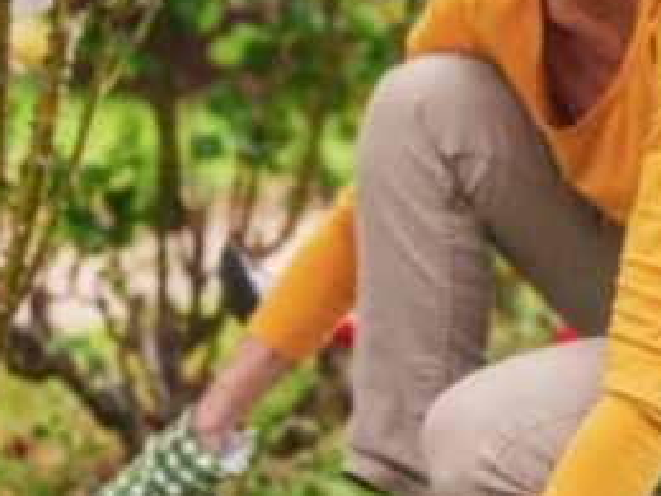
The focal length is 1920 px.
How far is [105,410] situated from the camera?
300cm

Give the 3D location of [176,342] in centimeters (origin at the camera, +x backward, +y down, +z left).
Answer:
(-312, 15, 25)

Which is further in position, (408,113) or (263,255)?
(263,255)

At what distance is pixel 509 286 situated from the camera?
3.76 m

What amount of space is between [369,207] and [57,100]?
41 centimetres

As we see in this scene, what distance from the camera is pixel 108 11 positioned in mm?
2493

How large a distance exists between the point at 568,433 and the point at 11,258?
2.56 ft

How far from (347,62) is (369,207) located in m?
1.01

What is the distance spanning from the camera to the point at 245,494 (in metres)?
3.00

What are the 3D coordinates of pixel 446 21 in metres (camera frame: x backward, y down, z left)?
(-2.36, -0.28, -0.14)

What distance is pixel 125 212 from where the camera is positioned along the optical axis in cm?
309

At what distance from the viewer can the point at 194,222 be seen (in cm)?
313

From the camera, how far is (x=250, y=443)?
2.42 meters

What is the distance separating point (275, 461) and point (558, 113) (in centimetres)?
116

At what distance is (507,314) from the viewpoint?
3840mm

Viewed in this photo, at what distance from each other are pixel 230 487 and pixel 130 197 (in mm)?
488

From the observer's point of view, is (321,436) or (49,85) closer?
(49,85)

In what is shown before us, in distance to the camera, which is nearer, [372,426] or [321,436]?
[372,426]

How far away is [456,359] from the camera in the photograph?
235 centimetres

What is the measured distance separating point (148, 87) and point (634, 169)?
1.29 metres

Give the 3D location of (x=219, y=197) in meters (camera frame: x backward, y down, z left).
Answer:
(-6.06, -0.16, 0.35)
